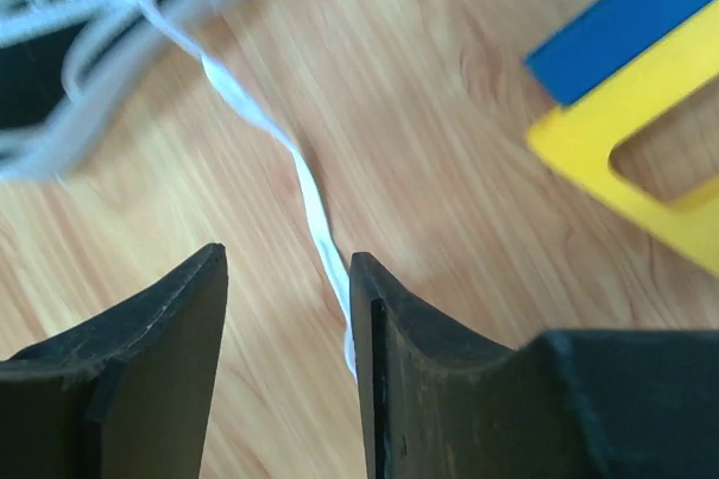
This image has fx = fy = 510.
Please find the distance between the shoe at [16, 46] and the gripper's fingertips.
That's about 14.1 cm.
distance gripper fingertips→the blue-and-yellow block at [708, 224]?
Distance is 14.5 cm.
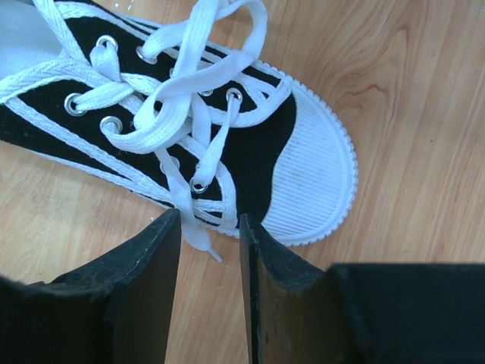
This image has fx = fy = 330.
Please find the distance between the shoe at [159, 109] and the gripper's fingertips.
That's about 5.4 cm.
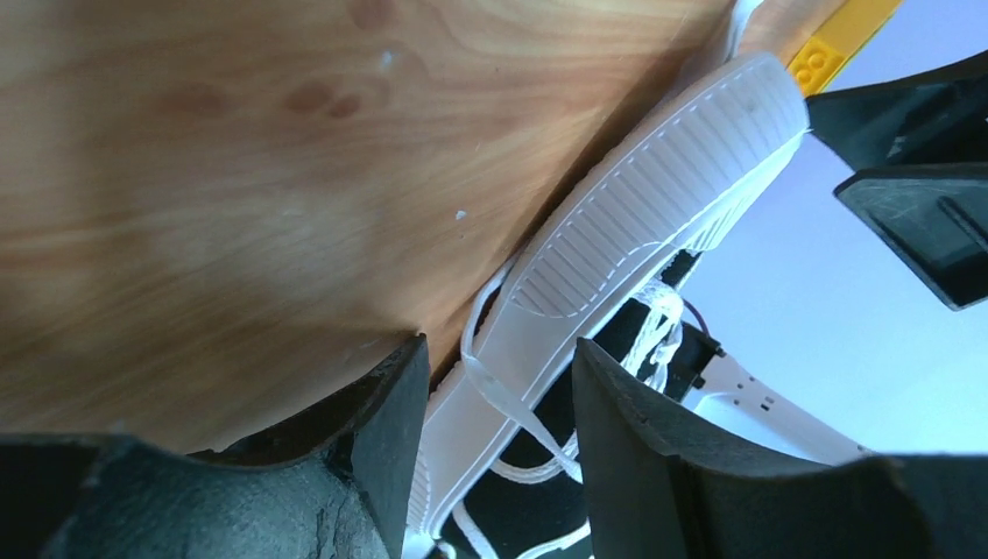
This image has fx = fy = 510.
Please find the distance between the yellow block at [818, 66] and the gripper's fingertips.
That's about 40.3 cm.
